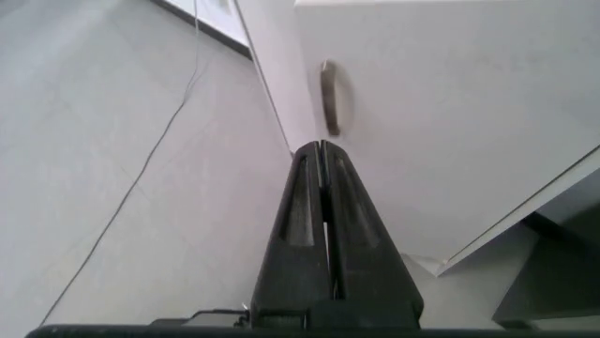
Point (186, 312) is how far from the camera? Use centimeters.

roughly 95.4 cm

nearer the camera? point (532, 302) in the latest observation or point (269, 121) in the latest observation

point (532, 302) in the latest observation

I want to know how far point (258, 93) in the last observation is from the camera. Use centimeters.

roughly 124.2 cm

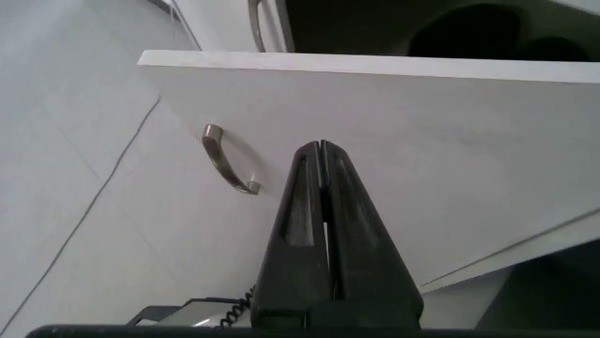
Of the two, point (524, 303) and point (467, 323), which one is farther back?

point (467, 323)

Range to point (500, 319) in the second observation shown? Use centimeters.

roughly 73.5 cm

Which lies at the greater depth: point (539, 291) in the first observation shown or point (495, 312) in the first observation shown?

point (495, 312) in the first observation shown

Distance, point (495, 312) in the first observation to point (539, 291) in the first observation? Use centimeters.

roughly 18.5 cm

